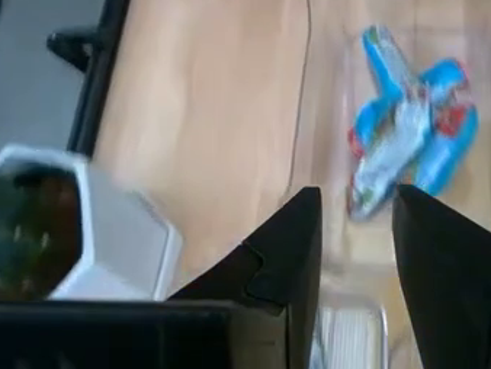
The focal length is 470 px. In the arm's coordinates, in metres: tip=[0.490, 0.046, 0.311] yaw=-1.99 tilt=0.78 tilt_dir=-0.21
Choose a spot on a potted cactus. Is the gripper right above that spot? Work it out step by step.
Potted cactus: at (2, 227)
Where the gripper would land: (389, 295)
Offset right in the image ~ -0.224 m
Offset up in the image ~ 0.031 m
Image right, in the arm's axes = (cos(yaw), sin(yaw)) = (cos(-1.99), sin(-1.99)) = (-0.407, -0.913)
Image up, in the arm's axes = (-sin(yaw), cos(yaw)) = (0.913, -0.407)
Move = offset right * image right + offset up * image up = -0.224 * (-0.407, -0.913) + 0.031 * (0.913, -0.407) = (0.119, 0.192) m
Target = tip + move = (0.490, 0.046) + (0.119, 0.192) = (0.609, 0.238) m
Distance to move = sqrt(0.119**2 + 0.192**2) = 0.226 m
Lined up (within 0.02 m)? 0.226 >= 0.02, so no
